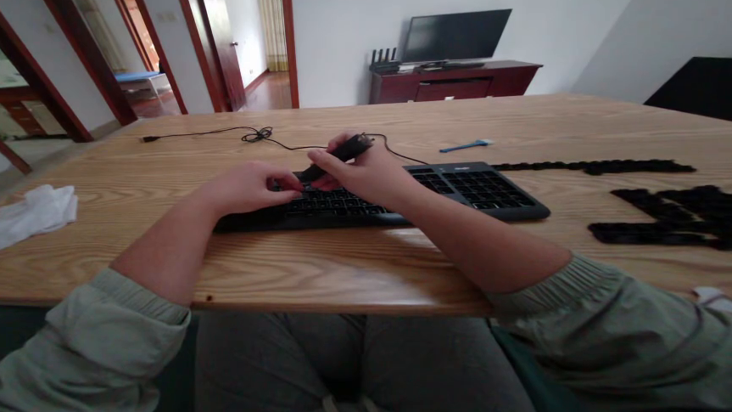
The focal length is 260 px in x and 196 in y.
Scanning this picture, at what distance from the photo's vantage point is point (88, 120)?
1763 mm

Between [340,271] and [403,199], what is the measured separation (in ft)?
0.395

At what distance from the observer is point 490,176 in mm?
456

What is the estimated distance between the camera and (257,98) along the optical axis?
155.05 inches

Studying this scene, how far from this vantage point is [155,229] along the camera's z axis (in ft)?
0.720

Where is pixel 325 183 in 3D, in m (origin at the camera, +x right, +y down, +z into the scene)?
(-0.049, -0.035, 0.322)

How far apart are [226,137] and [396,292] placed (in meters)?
0.537

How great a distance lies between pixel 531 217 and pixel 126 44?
22.635ft

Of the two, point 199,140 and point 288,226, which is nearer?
point 288,226

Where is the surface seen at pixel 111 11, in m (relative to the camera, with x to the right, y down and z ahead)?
(-4.461, -4.664, 3.008)

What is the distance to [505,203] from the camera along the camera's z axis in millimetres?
413

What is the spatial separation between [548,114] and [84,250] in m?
0.985

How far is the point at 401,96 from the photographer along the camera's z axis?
227.6cm

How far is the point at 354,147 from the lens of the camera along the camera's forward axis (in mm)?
271

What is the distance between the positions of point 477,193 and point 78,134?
318.7 cm

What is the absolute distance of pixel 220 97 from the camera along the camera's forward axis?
7.392ft

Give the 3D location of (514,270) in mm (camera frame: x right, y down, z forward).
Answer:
(107, 62, 262)

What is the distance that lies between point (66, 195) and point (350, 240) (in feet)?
1.550

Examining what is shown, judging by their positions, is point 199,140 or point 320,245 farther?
point 199,140

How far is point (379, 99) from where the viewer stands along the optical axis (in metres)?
2.246
